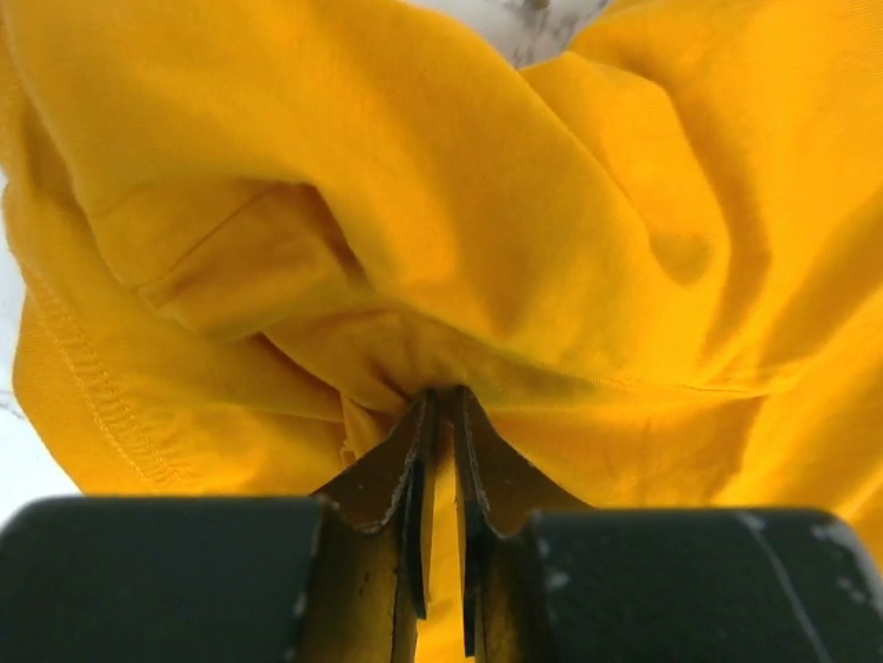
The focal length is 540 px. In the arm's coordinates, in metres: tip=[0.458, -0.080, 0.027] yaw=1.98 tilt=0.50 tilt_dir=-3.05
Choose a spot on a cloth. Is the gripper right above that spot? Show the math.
Cloth: pixel (293, 214)
Spot straight below the gripper: (443, 401)
Offset right in the image ≈ -0.034 m
Offset up in the image ≈ 0.053 m
Image right, in the arm's axes = (cos(yaw), sin(yaw)) = (cos(1.98), sin(1.98)) = (-0.398, 0.917)
Image up, in the arm's axes = (-sin(yaw), cos(yaw)) = (-0.917, -0.398)
Move = offset right * image right + offset up * image up = -0.034 * (-0.398, 0.917) + 0.053 * (-0.917, -0.398) = (-0.035, -0.052) m
Target = tip + move = (0.458, -0.080) + (-0.035, -0.052) = (0.423, -0.132) m
Distance to move = sqrt((-0.035)^2 + (-0.052)^2) = 0.063 m
Lined up (within 0.02 m)? 0.063 >= 0.02, so no
